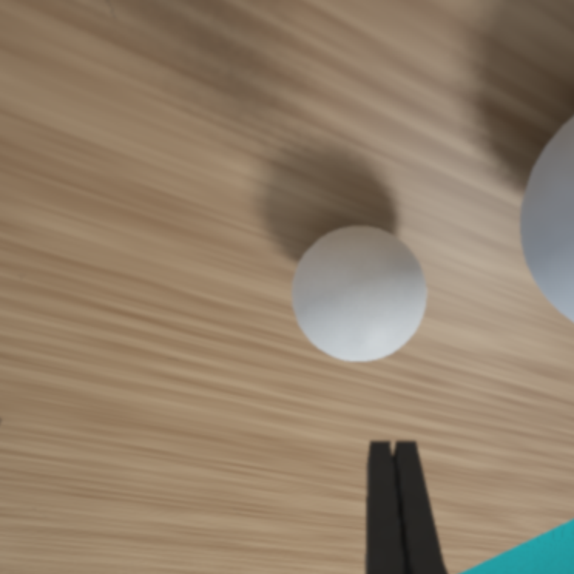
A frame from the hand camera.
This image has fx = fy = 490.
lens-to-spot at pixel (224, 253) distance ... 6.9 inches
the spot at pixel (264, 173) depth ... 6.0 inches
Euclidean distance the ball seen at (358, 293) to the spot at pixel (10, 281) ... 5.0 inches
more distant: the ball seen at (358, 293) or the spot at pixel (511, 221) ... The spot at pixel (511, 221)
